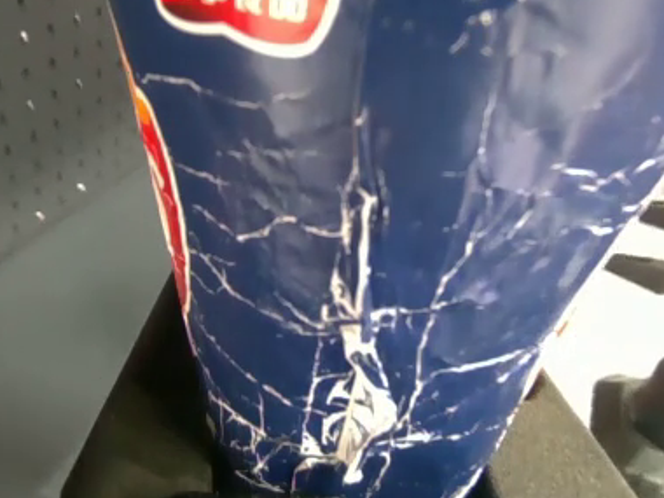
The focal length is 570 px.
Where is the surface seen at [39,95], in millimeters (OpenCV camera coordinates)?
(-211, -111, 398)

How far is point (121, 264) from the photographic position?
0.46 m

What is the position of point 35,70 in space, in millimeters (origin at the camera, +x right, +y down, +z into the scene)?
(-208, -126, 386)

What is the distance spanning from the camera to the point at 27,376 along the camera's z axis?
1.155 ft

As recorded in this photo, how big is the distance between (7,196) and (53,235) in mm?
65

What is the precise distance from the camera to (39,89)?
0.40 m

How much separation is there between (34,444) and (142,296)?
14.5cm

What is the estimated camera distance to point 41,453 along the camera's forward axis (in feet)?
1.04

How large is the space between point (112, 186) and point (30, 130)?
14.3 cm

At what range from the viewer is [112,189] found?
53.5cm

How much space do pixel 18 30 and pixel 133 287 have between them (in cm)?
20.0

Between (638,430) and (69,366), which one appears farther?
(638,430)

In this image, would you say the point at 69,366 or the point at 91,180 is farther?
the point at 91,180

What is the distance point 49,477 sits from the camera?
0.31m

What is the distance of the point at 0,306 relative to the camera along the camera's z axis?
0.39 meters

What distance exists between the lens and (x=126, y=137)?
0.53m

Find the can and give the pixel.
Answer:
(411, 210)
